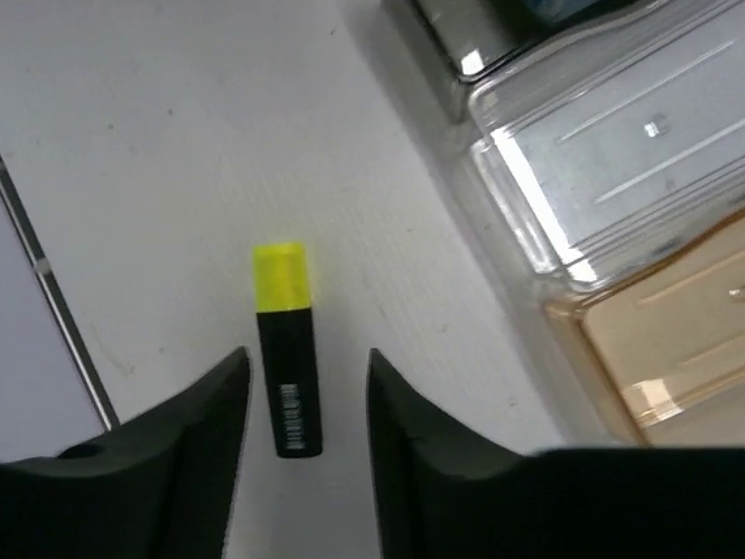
- real length of the yellow highlighter near (287, 361): 10.5 centimetres
- the yellow highlighter near (287, 361) width, estimated: 2.6 centimetres
